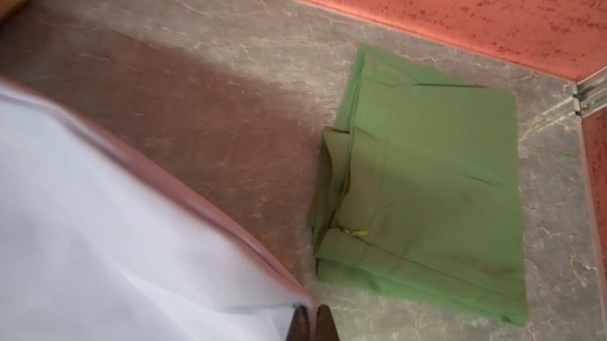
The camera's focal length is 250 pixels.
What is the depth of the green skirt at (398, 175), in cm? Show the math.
Actual span ≈ 20.3 cm
Edges: (320, 158), (520, 203)
Span in the image = sqrt((520 - 320)^2 + (203 - 158)^2) = 205 px
Distance = focal length * actual span / span in the image = 250 * 20.3 / 205 = 24.8 cm
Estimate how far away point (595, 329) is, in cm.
25.0
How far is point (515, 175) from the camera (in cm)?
25.1
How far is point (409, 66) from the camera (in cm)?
29.6
